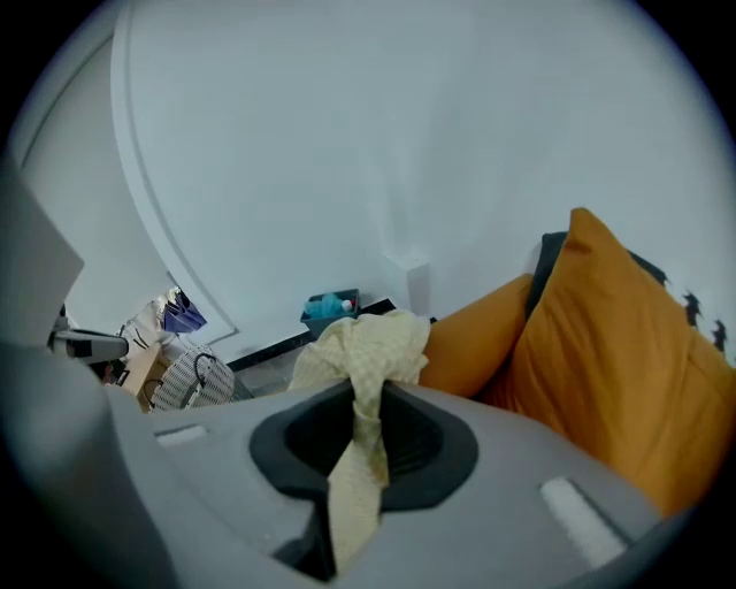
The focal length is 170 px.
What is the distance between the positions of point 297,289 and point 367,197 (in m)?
0.539

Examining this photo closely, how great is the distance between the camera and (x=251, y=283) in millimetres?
719

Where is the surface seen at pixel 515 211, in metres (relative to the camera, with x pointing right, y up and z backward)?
(0.298, 0.168, -0.271)

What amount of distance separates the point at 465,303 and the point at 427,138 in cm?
53.3

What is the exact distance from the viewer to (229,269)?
0.651m

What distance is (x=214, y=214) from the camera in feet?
1.723

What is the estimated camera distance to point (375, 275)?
932 millimetres

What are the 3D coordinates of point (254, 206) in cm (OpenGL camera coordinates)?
(-44.8, 34.5, -57.6)

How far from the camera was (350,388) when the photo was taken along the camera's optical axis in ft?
0.312

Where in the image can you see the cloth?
(358,443)

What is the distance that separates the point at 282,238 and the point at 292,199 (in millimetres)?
168

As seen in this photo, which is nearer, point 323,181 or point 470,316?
point 470,316

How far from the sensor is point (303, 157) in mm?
546

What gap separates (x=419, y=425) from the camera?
2.62 inches

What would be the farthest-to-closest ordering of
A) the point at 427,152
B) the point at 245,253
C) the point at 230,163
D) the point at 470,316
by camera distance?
the point at 245,253, the point at 230,163, the point at 427,152, the point at 470,316

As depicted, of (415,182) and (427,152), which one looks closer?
(427,152)

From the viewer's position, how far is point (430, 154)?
398 millimetres

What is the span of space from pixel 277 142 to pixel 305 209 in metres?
0.291
